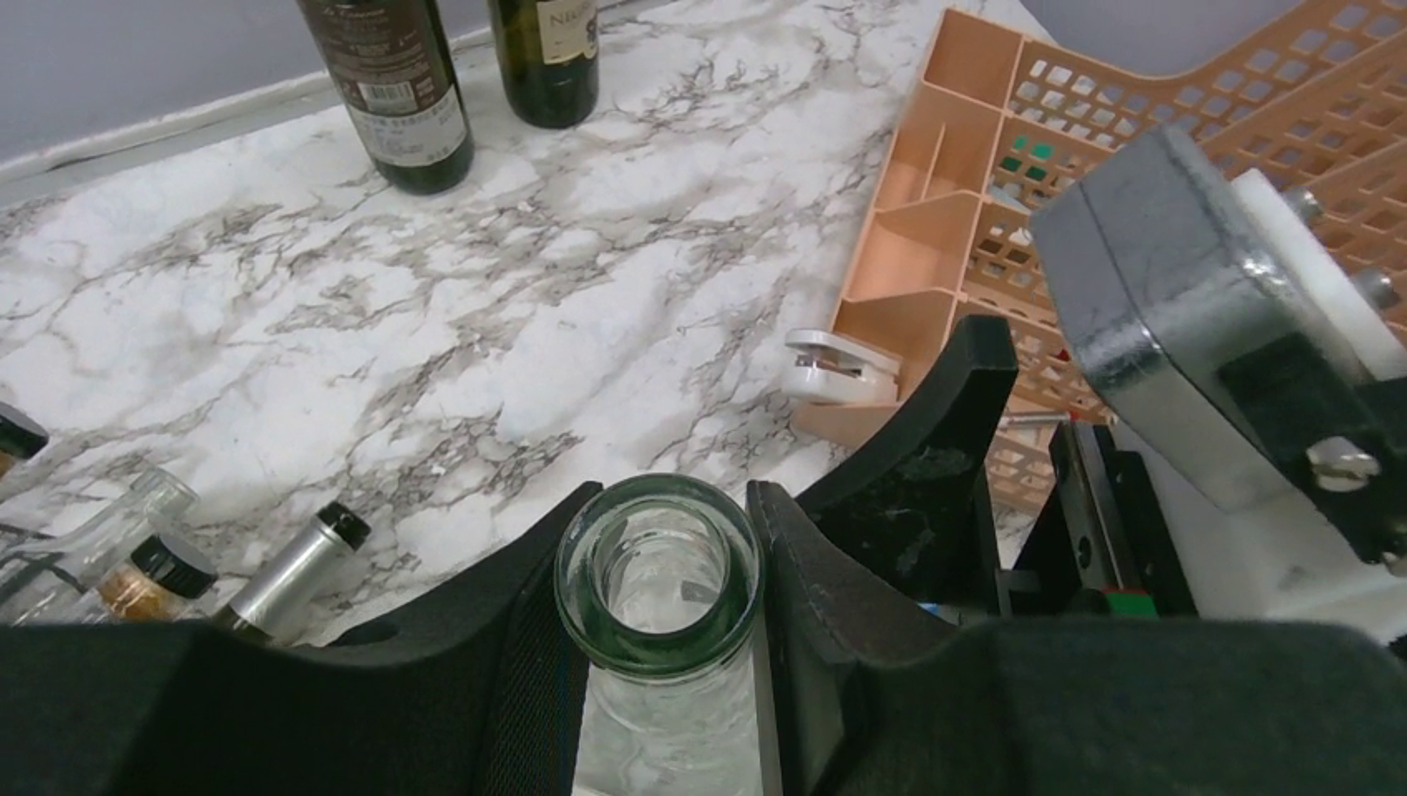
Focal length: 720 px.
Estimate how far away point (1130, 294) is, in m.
0.09
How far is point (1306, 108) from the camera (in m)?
0.43
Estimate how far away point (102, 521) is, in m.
0.38
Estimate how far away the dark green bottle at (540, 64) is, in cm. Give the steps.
Real span ≈ 7.0 cm
Edges: (500, 64), (598, 64)
Apparent span = 598 - 500 = 98 px
Depth = focal length · real span / apparent span = 720 · 7.0 / 98 = 51.4 cm
